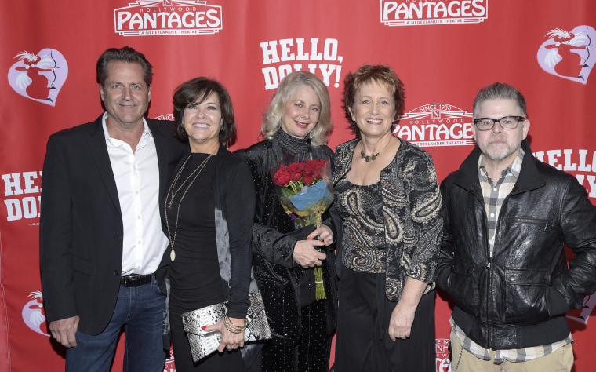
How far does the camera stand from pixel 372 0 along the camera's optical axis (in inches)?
137

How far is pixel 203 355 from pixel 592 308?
3.12 m

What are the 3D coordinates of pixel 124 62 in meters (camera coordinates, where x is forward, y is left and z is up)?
(2.80, 1.09, 0.77)

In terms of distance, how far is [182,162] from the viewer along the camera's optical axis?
2.69 meters

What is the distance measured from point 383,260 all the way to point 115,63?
2.04 m

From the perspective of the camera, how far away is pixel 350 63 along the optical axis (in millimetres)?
3543

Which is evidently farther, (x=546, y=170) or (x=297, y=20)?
(x=297, y=20)

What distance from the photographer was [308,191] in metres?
2.48

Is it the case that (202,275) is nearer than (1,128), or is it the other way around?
(202,275)

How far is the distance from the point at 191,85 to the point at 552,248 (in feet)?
7.11

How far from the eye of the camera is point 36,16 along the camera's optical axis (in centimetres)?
350

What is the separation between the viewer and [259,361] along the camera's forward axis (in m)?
2.66

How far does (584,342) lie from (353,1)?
10.9 ft

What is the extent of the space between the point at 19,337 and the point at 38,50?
237 cm

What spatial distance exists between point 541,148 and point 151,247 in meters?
3.02

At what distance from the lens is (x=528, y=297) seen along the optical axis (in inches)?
90.0

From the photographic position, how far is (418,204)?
8.11ft

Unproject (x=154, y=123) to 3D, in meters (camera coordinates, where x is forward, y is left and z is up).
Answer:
(3.01, 0.97, 0.42)

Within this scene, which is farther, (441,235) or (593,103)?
(593,103)

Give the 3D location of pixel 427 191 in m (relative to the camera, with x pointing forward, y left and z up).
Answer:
(2.47, -0.72, -0.03)

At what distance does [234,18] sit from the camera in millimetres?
3537
